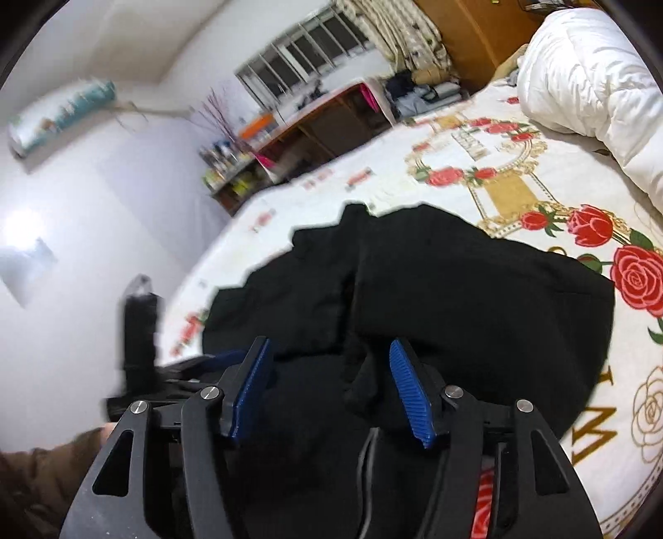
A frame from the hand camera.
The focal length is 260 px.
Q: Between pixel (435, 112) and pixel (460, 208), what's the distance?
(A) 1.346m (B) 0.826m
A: (B)
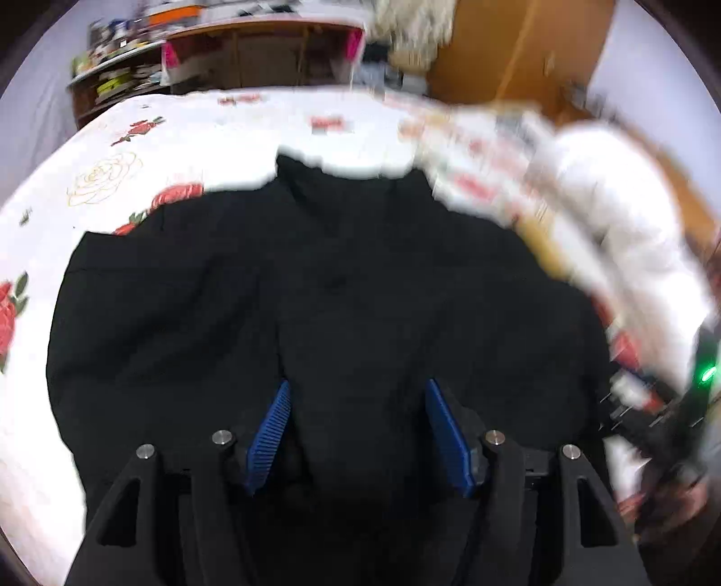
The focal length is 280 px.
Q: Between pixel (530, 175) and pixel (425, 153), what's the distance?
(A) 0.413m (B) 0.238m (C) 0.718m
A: (A)
